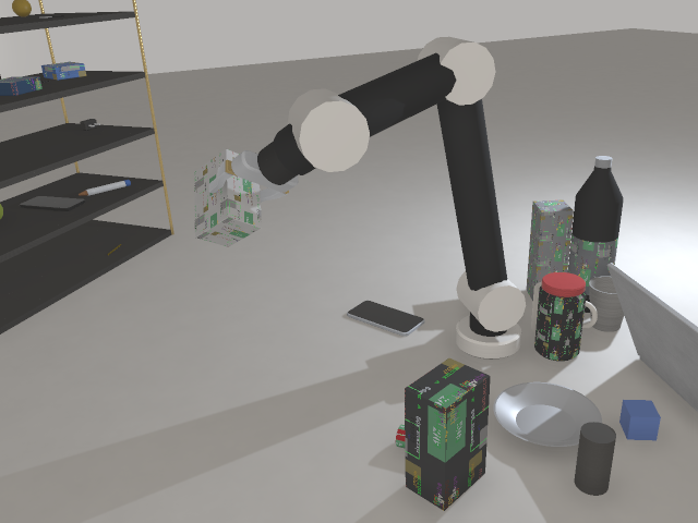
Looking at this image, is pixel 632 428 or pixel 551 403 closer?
pixel 632 428

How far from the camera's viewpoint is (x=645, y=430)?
96.8 centimetres

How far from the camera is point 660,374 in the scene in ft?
3.64

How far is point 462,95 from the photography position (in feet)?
3.24

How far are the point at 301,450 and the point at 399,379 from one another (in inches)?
9.38

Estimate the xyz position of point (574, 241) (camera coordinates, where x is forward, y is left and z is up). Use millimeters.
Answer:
(1304, -448, 40)

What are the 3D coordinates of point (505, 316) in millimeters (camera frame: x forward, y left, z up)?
(1166, -279, -98)

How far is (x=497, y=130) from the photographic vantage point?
2806 millimetres

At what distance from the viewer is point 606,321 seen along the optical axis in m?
1.25

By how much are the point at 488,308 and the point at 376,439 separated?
0.31m

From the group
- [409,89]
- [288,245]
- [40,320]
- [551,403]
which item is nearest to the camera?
[409,89]

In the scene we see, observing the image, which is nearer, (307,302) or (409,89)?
(409,89)

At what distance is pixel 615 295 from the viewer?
1216 mm

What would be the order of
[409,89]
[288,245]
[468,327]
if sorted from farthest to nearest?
[288,245] → [468,327] → [409,89]

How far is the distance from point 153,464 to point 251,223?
0.39 m

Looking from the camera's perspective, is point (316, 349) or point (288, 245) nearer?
point (316, 349)

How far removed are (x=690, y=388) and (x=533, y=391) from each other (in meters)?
0.23

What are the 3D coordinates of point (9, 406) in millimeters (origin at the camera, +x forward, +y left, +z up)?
(1123, 583, -250)

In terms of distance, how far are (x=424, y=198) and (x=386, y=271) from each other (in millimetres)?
540

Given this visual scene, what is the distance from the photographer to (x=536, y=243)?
1.34 m

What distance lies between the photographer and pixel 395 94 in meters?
0.90

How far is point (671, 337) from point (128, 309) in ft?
3.50

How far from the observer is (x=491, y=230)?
43.64 inches
